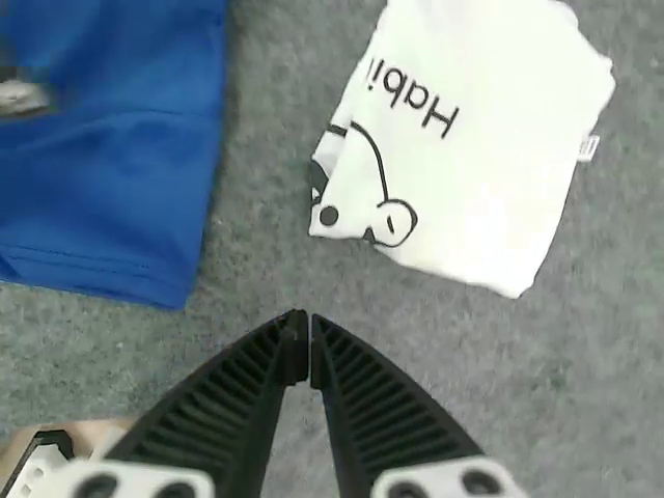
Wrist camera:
Q1. what is distance of the surface at (314, 357) to the camera
[metres] Leave out the unit.
A1. 0.122

Q2. Camera-to-folded white shirt at (467, 136) range (metres)? Leave out the unit.
A2. 0.263

Q3. Tell me how far into the scene the surface at (127, 89) sits, measured from the camera. [metres] Leave out the unit.
A3. 0.232

Q4. i need the depth for the surface at (161, 142)
[metres] Leave out the unit.
A4. 0.233

